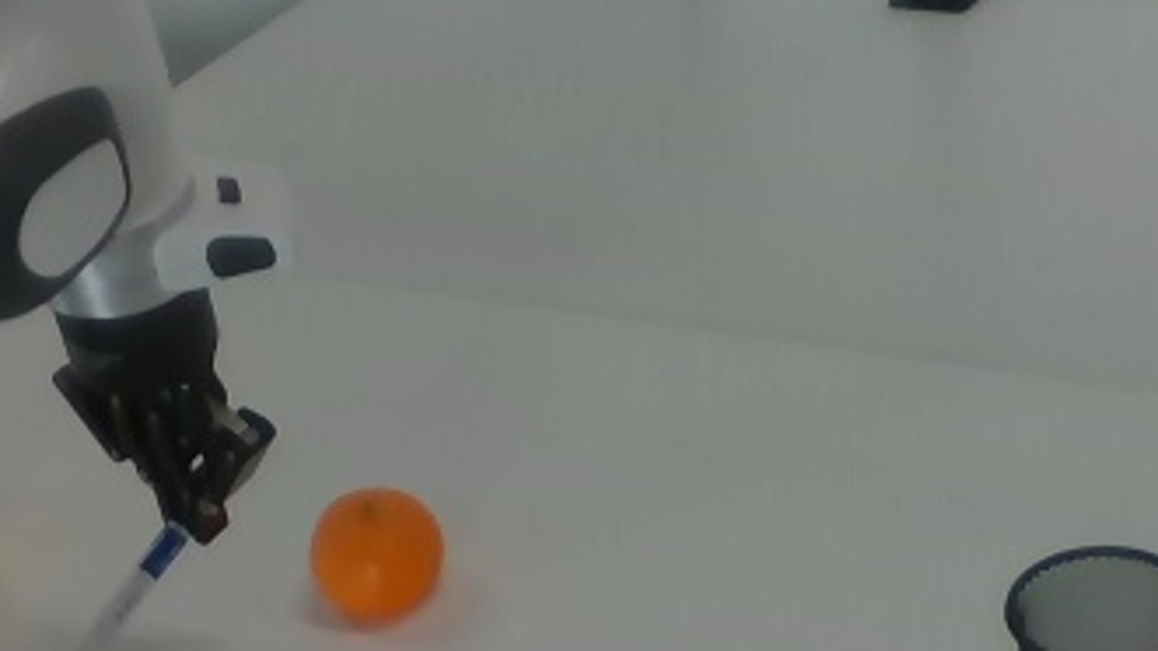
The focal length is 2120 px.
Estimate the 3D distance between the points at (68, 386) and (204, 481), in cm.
8.9
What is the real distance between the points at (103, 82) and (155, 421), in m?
0.212
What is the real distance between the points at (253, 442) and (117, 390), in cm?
7.3
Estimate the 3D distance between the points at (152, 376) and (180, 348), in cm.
1.9
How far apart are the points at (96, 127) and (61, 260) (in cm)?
5.9
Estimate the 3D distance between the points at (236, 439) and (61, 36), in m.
0.243
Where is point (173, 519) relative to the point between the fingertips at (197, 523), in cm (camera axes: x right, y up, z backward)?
-1.2, 0.2, 0.5
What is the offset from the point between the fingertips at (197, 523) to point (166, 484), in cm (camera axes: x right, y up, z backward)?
-1.3, 2.2, 2.0
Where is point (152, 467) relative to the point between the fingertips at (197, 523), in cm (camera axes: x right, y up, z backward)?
-1.7, 3.1, 3.4
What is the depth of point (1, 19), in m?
0.892
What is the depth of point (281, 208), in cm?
102.3
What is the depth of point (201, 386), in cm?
106.6
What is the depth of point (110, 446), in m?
1.136
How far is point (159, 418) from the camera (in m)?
1.076
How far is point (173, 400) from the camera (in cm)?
107.3
